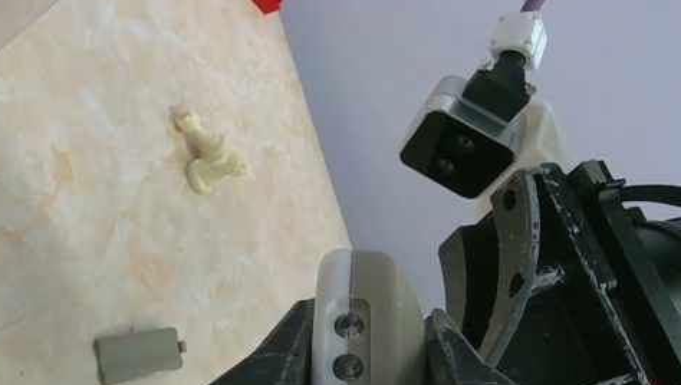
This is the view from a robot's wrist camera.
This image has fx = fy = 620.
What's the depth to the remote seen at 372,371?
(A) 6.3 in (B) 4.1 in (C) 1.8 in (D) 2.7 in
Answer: (B)
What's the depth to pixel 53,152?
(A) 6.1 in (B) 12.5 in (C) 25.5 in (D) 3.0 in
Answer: (B)
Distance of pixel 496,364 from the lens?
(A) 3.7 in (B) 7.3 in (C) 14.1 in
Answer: (B)
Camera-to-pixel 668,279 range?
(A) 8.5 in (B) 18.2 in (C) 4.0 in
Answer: (A)
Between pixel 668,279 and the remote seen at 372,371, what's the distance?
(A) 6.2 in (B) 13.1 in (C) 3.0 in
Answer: (A)
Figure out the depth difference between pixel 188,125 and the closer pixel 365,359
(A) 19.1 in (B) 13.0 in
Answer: (B)
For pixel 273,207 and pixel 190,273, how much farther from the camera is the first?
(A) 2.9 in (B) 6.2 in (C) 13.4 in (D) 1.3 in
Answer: (B)
